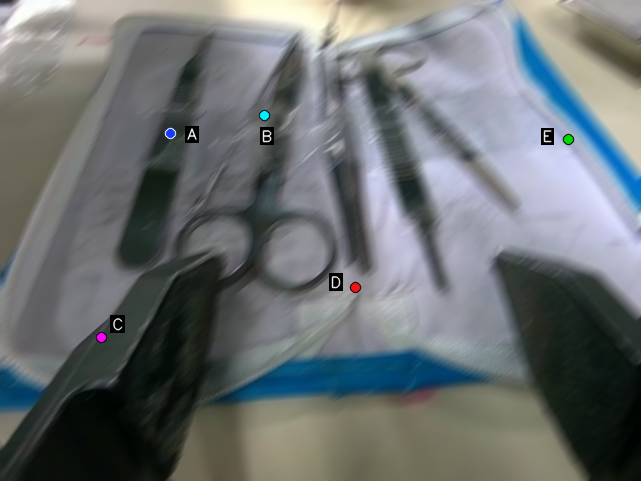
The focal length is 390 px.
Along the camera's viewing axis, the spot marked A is 13 cm out.
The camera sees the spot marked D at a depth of 10 cm.
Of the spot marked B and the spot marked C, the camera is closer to the spot marked C.
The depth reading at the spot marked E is 13 cm.
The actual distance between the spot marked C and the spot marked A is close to 9 cm.
